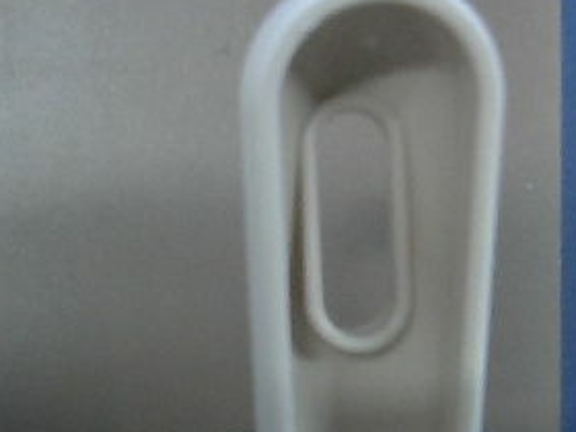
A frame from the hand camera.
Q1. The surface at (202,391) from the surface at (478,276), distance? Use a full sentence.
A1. The distance from the surface at (202,391) to the surface at (478,276) is 0.092 metres.

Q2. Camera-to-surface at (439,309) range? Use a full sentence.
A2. Measured from the camera, the surface at (439,309) is 0.146 metres away.

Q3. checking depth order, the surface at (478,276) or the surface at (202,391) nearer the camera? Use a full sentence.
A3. The nearer to the camera, of the surface at (478,276) and the surface at (202,391), is the surface at (478,276).

